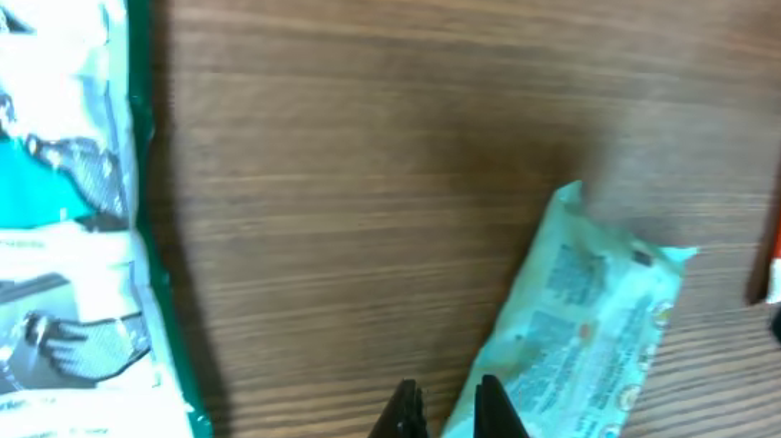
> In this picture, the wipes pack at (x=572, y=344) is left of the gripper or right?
right
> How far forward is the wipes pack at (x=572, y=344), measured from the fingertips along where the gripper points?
2.7 inches
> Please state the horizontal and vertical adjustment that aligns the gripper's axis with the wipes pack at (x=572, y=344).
right: 1.8 inches, then down: 1.6 inches
